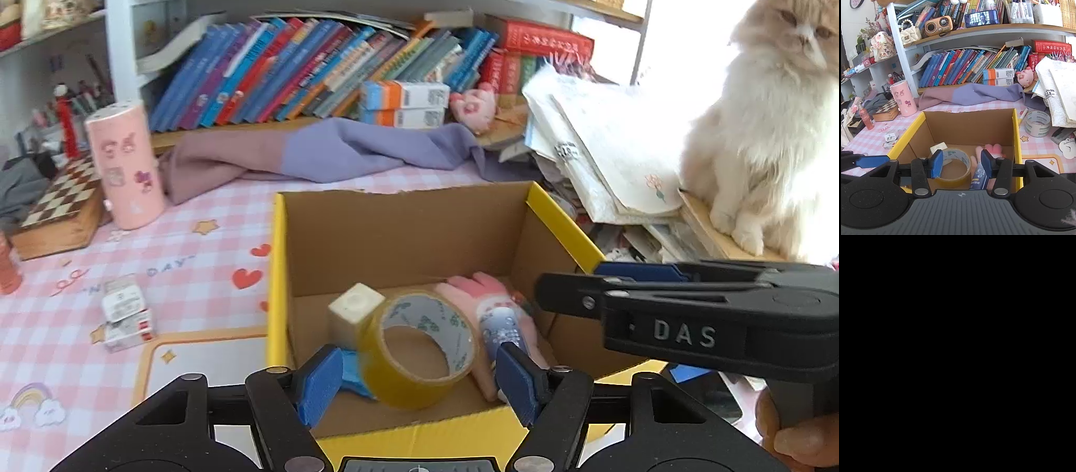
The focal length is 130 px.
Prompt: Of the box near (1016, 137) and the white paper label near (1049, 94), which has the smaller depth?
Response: It's the box.

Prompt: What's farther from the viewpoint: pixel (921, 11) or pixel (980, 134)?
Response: Pixel (921, 11) lies farther out.

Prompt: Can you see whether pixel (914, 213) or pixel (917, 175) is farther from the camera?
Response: Pixel (917, 175) is farther.

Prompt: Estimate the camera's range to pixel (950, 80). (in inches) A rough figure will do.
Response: Looks like 29 in.

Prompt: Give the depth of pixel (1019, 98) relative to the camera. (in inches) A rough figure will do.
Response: The depth is 22 in.

